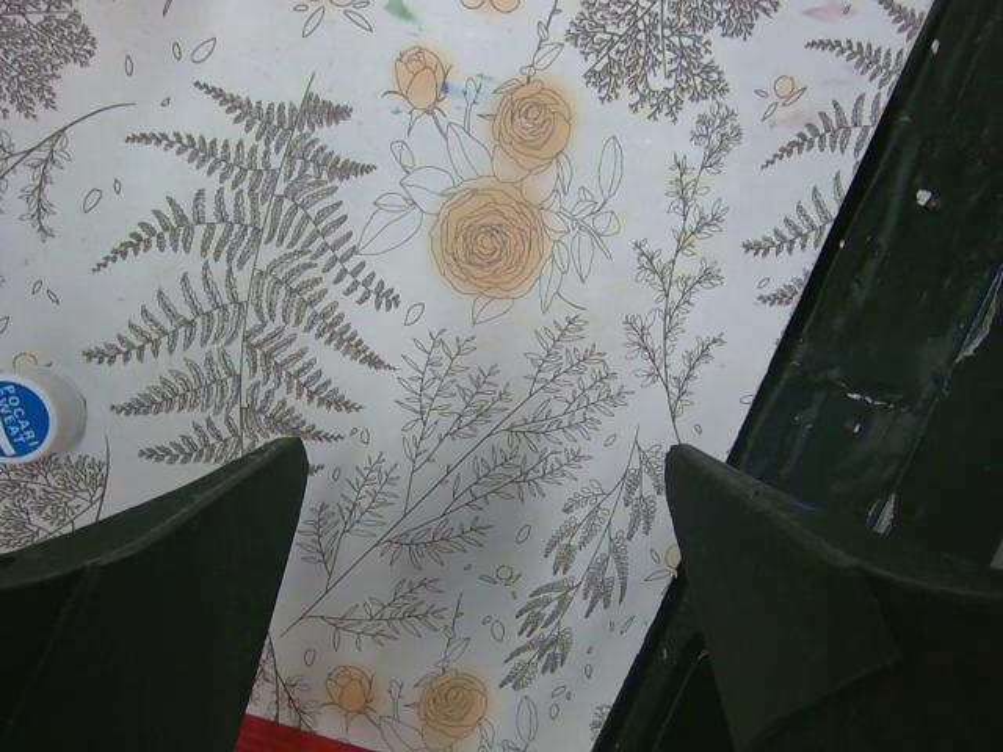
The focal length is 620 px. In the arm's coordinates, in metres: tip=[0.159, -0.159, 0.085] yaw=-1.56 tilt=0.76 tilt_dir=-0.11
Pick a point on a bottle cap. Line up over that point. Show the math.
Bottle cap: at (43, 411)
Spot straight below the gripper: (464, 409)
Offset right in the picture ≈ -0.134 m
Offset up in the picture ≈ 0.003 m
Picture right, in the arm's axes = (cos(yaw), sin(yaw)) = (cos(-1.56), sin(-1.56)) = (0.011, -1.000)
Picture up, in the arm's axes = (-sin(yaw), cos(yaw)) = (1.000, 0.011)
Move = offset right × picture right + offset up × picture up = -0.134 × (0.011, -1.000) + 0.003 × (1.000, 0.011) = (0.002, 0.134) m
Target = tip + move = (0.159, -0.159) + (0.002, 0.134) = (0.161, -0.025) m
Length of the move = √(0.002² + 0.134²) = 0.134 m
Already lined up (within 0.02 m)? 0.134 ≥ 0.02, so no
